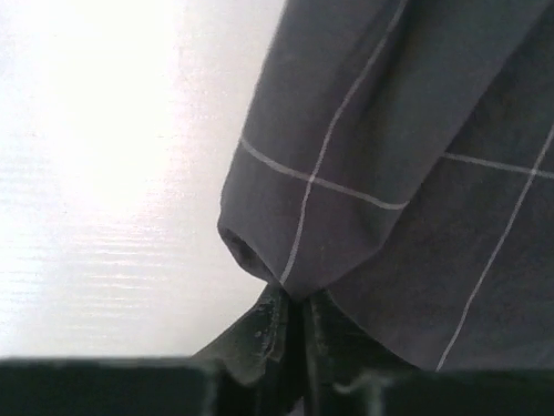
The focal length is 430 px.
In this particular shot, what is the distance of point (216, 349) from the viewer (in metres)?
0.082

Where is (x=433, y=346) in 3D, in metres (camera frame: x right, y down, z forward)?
(0.055, 0.049, 0.148)

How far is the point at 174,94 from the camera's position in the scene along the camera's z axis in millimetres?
124

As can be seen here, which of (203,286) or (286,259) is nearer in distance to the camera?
(286,259)

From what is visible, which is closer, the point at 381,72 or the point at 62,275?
the point at 381,72

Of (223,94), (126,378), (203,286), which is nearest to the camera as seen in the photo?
(126,378)

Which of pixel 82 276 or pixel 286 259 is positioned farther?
pixel 82 276

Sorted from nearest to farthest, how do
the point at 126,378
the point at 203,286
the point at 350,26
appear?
the point at 126,378 → the point at 350,26 → the point at 203,286

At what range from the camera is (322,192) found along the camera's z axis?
4.59 inches

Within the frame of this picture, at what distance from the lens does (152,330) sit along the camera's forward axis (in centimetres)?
16.1

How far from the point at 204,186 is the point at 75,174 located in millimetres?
40

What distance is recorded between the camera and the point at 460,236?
13.2 centimetres

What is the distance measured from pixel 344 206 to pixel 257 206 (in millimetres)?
24

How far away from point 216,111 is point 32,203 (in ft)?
0.223

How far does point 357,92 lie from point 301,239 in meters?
0.041

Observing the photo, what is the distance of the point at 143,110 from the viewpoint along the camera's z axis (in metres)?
0.126

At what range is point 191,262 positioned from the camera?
14.7 centimetres

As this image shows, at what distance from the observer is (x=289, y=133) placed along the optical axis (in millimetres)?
111

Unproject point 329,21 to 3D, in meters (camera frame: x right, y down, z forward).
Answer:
(0.012, -0.044, 0.103)

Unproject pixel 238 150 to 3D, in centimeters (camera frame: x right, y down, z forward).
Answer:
(-1.0, -1.5, 11.9)

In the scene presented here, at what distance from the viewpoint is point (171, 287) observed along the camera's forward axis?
15.2 centimetres

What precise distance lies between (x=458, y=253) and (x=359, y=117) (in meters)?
0.056

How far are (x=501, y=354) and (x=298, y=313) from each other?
0.284 ft
